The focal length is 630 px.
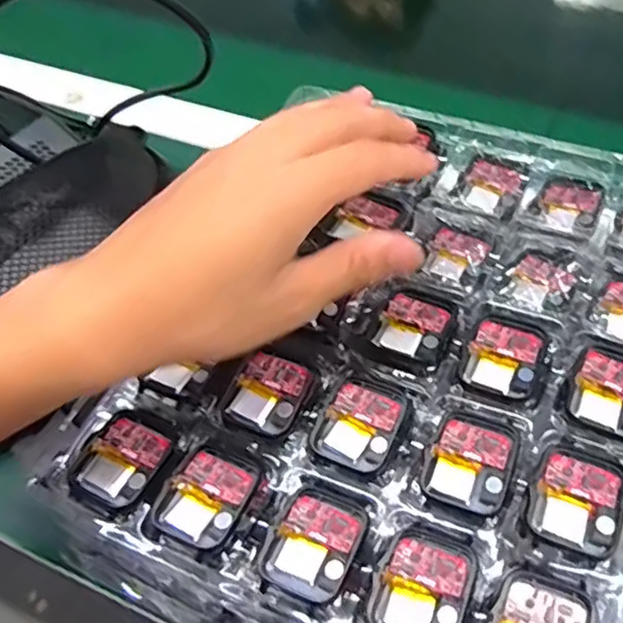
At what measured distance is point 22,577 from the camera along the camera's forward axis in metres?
1.080

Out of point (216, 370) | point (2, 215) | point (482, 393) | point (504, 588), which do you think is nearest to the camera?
point (504, 588)

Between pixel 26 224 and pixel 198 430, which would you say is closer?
pixel 198 430

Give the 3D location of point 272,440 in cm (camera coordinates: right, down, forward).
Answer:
(-1.7, 6.0, 29.5)

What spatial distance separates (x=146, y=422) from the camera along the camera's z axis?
0.315 metres

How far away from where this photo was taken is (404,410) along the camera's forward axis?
0.947ft

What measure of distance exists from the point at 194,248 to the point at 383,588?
153mm

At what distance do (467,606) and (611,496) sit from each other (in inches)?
2.94

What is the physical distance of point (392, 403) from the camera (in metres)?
0.292

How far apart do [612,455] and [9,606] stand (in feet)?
3.566

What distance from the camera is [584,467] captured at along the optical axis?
0.255 metres

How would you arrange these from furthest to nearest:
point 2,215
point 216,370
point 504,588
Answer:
point 2,215
point 216,370
point 504,588

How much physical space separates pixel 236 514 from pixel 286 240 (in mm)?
121

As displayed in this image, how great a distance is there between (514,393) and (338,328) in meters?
0.093

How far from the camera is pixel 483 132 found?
373 mm

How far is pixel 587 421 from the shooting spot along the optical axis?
0.267 meters

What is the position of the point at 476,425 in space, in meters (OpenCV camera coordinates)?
(0.075, 0.052, 0.275)

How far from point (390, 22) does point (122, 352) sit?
4.092 feet

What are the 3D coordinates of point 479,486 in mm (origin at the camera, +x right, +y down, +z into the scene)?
(73, 76, 262)

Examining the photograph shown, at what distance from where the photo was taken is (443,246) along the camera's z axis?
34.8 cm

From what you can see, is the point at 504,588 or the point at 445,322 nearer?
the point at 504,588

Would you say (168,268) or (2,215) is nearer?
(168,268)

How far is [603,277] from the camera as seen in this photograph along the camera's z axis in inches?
12.47
